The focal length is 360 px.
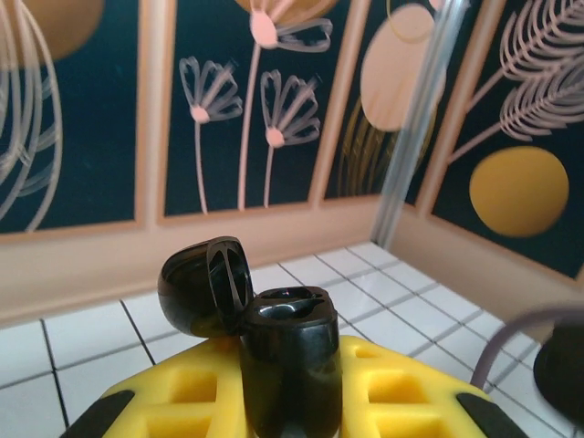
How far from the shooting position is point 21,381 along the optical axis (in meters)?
0.391

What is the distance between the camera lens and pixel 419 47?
2.535ft

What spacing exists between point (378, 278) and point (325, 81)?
403mm

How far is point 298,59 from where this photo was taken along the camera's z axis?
601 mm

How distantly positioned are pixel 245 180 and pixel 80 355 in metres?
0.357

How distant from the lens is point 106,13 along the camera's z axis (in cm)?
41.4

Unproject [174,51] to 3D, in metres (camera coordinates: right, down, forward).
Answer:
(-0.154, -0.226, 0.477)

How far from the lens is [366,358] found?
3.19 inches

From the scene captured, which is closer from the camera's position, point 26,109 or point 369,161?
point 26,109

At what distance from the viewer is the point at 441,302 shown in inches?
27.87

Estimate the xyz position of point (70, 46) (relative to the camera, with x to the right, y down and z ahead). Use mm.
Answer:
(-250, -199, 408)

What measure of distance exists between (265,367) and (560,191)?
0.781m

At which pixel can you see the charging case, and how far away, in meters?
(290,356), 0.065 meters

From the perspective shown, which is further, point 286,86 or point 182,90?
point 286,86

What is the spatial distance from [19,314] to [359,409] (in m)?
0.577

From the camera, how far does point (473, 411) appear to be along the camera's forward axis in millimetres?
59

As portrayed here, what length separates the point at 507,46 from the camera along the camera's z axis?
2.282 ft
